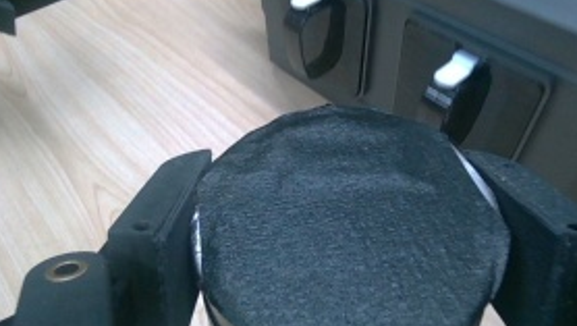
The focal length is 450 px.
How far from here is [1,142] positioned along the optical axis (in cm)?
37.8

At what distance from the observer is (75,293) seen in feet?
0.20

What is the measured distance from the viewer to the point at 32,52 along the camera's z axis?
462 mm

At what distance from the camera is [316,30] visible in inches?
12.44

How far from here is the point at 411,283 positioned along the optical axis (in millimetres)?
67

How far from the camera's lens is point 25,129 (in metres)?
0.39

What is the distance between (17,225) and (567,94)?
0.35 m

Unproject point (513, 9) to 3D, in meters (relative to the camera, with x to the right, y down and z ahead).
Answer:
(0.115, -0.079, 0.226)

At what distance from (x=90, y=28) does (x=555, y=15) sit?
44.6 centimetres

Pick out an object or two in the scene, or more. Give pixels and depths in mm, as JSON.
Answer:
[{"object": "black lid", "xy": [353, 231], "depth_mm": 74}]

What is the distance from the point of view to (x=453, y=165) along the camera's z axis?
0.279 ft

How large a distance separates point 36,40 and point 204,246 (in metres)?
0.50

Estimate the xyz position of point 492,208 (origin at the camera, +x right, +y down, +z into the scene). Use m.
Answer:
(0.035, 0.008, 0.078)

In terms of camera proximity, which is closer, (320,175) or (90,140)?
(320,175)

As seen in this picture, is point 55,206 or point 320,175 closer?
point 320,175

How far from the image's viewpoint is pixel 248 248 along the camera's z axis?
7.3 centimetres

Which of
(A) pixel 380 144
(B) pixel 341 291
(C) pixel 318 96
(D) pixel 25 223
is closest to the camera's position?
(B) pixel 341 291

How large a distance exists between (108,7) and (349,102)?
32.9 cm
